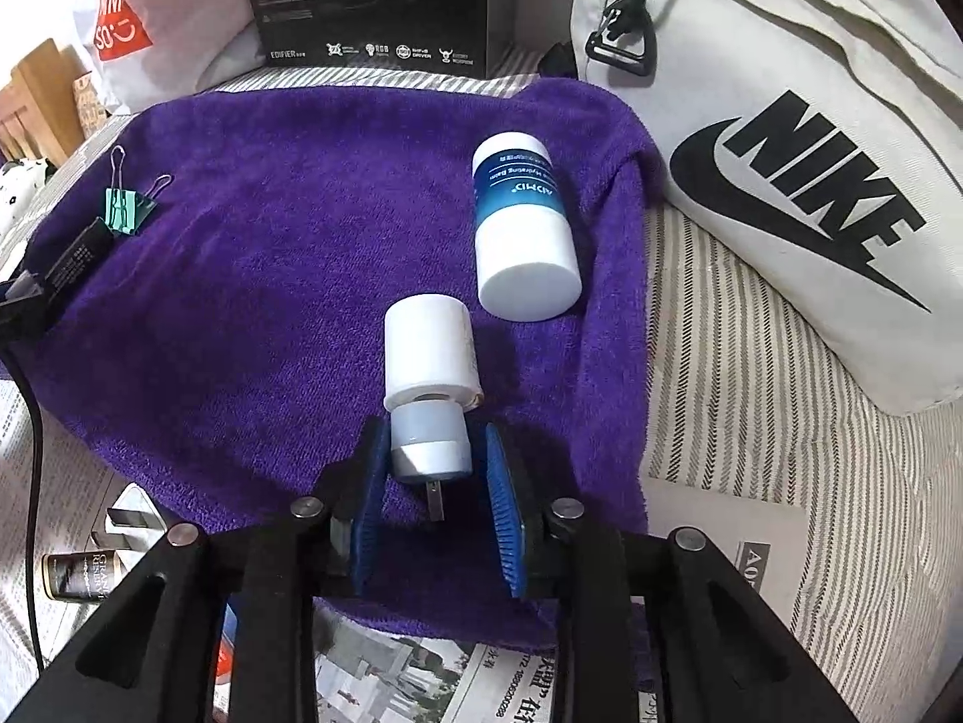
**Which way does the blue-and-white bottle located at (523,228) slide in the picture if it's pulled away from the teal binder clip located at (125,208), right or left?**
Right

**From the camera's viewpoint, on which side of the blue-and-white bottle located at (523,228) is the teal binder clip located at (125,208) not located: right or left?**
Right

**Flicking between left and right images of a stereo camera here, which would appear to jump more: the teal binder clip located at (125,208) or the white plug adapter located at (431,444)?**
The white plug adapter

**Of the two sideways gaps around the purple towel located at (269,245), is the gap to the left border the smaller one?**
Yes

**If you cut the picture in two and binned the half with the part of the purple towel located at (269,245), which half, right or left, did you bin?**
Left

